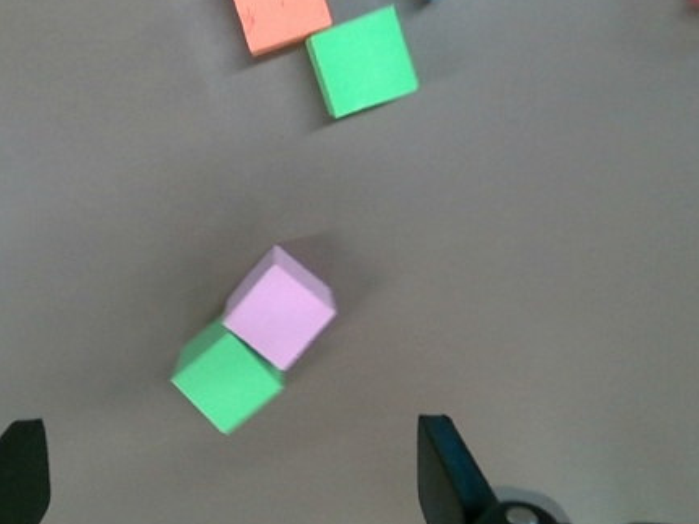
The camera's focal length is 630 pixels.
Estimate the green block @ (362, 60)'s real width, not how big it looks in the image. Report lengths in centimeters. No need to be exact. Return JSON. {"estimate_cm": 6}
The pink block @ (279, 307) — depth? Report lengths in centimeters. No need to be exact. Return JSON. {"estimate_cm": 46}
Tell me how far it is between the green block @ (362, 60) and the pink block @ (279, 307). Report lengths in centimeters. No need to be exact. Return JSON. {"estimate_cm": 19}
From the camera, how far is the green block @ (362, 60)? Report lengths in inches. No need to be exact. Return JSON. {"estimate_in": 17}
